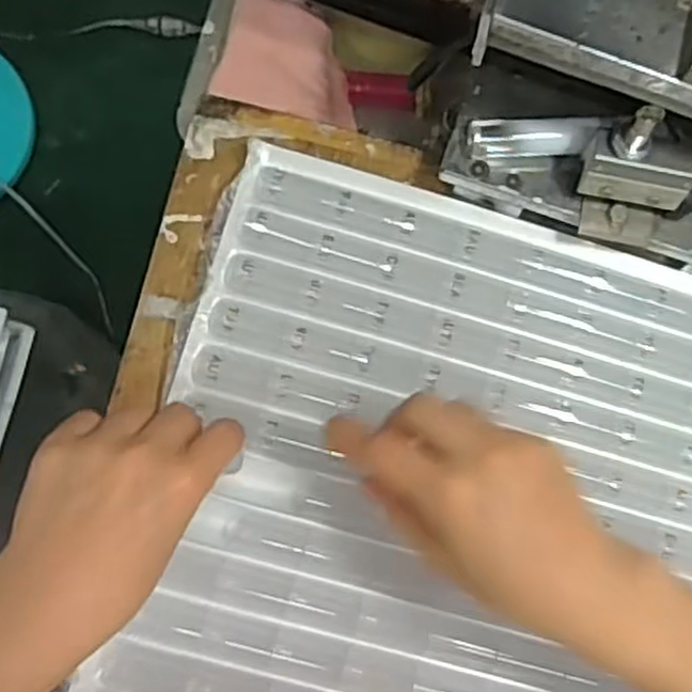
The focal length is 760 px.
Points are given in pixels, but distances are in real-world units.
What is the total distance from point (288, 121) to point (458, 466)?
0.253 m

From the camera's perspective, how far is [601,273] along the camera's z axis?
16.56 inches

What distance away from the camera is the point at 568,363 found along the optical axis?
404mm

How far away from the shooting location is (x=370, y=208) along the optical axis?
1.411 feet

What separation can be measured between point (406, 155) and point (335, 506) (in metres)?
0.208

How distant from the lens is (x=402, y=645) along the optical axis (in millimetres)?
385

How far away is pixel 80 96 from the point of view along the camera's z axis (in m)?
1.135

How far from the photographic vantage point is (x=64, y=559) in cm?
30.2

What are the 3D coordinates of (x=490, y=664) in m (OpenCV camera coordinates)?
(0.079, 0.171, 0.382)

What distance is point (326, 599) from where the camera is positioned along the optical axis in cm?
39.3

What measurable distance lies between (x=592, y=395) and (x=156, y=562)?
23.8 cm

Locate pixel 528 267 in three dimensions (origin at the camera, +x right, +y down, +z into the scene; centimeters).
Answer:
(10.7, -4.3, 42.5)

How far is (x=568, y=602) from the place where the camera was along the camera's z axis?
0.921 feet

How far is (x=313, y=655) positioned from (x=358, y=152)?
0.931 feet

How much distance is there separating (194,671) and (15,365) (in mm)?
463

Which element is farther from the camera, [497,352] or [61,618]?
[497,352]

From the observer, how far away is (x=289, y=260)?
1.394ft

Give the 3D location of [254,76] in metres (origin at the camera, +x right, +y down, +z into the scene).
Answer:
(-0.053, -0.173, 0.525)

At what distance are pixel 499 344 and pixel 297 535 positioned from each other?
15.1cm
